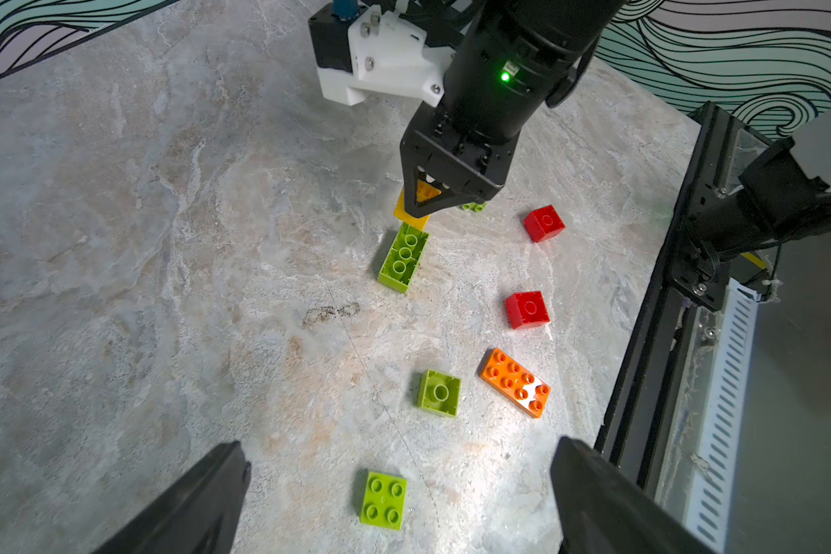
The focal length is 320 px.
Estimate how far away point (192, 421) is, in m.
0.261
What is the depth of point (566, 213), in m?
0.417
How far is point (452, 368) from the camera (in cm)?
31.4
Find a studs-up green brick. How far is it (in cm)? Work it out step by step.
Pixel: (383, 500)
Edge pixels: (364, 497), (404, 504)
Span in pixels = √((404 - 364)² + (504 - 497)²) = 41 px
Actual span ≈ 3.3 cm
Depth = focal length × actual span / span in pixels = 320 × 3.3 / 41 = 25.8 cm
